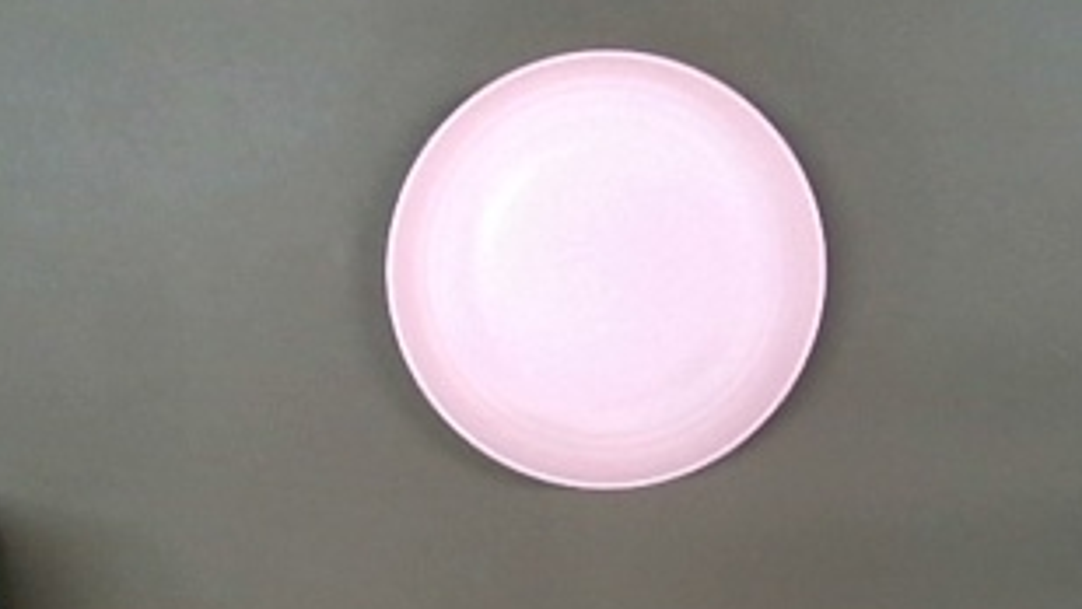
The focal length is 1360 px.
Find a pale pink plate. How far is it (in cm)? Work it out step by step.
Location: (604, 267)
Edges: (399, 201), (811, 338)
Span in pixels = sqrt((811 - 399)**2 + (338 - 201)**2) = 434 px
Physical span ~ 20.0 cm
Depth = focal length * physical span / span in pixels = 1360 * 20.0 / 434 = 62.7 cm
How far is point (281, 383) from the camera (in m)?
0.649
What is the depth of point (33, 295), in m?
0.645
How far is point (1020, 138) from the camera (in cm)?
62.8
